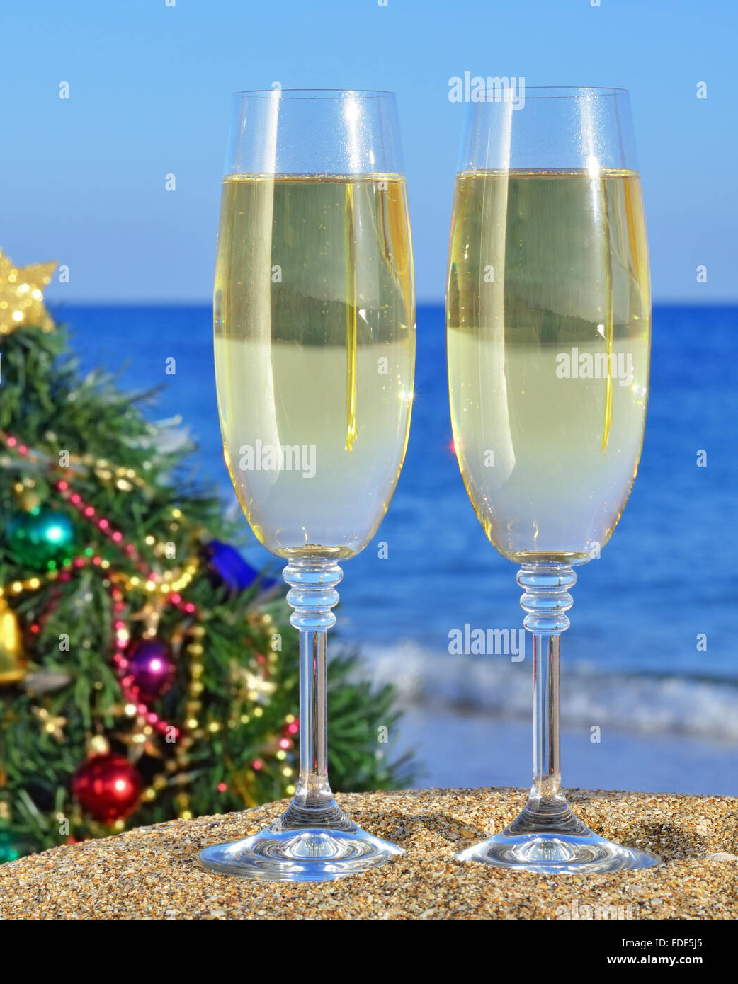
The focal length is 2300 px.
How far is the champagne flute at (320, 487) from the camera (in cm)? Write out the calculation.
Edge pixels: (320, 89), (300, 881)
Real span ≈ 23.3 cm
Span in pixels = √((320 − 300)² + (881 − 89)²) = 792 px
Depth = focal length × real span / span in pixels = 2300 × 23.3 / 792 = 67.7 cm
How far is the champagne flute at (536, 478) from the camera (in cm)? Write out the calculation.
Edge pixels: (545, 88), (550, 873)
Real span ≈ 23.0 cm
Span in pixels = √((550 − 545)² + (873 − 88)²) = 785 px
Depth = focal length × real span / span in pixels = 2300 × 23.0 / 785 = 67.4 cm
